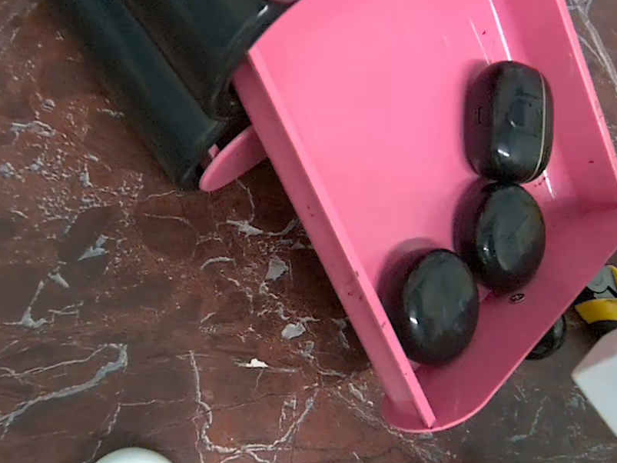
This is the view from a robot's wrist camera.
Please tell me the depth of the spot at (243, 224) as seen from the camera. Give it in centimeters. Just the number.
27.4

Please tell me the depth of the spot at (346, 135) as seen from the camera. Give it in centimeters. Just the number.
23.8

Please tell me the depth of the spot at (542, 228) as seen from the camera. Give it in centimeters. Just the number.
27.8

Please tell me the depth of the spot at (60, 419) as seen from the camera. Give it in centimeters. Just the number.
20.3

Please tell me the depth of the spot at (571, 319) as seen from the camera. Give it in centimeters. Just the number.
34.2

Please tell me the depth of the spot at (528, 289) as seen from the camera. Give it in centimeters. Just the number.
27.3

